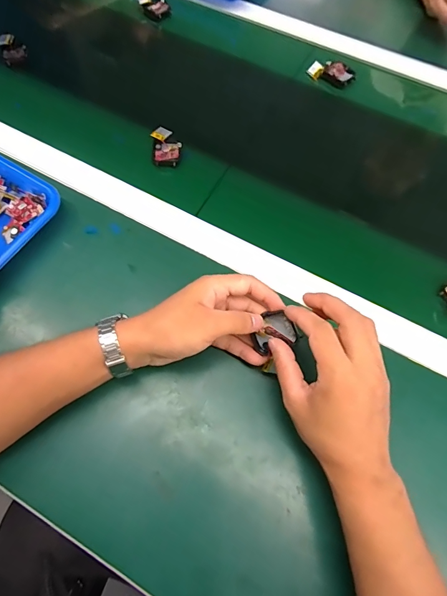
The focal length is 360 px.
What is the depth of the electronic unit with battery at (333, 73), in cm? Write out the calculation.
Edge pixels: (310, 65), (354, 80)
Actual size ≈ 7.1 cm
Size in pixels = √((354 - 310)² + (80 - 65)²) = 46 px
Depth = focal length × actual size / size in pixels = 360 × 7.1 / 46 = 55.6 cm
